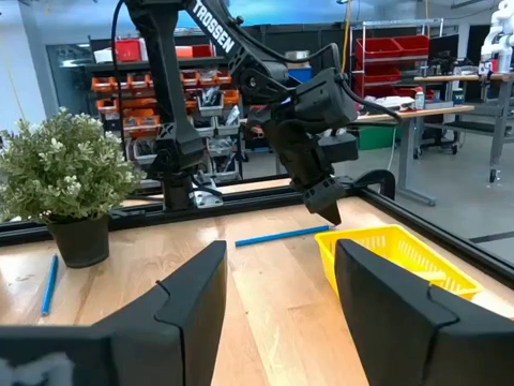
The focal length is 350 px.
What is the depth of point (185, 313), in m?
0.062
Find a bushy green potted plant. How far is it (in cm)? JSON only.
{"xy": [67, 178], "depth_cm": 43.1}
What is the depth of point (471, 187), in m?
3.180
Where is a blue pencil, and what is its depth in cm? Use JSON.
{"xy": [262, 239], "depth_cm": 55.7}
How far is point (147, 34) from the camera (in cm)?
56.2
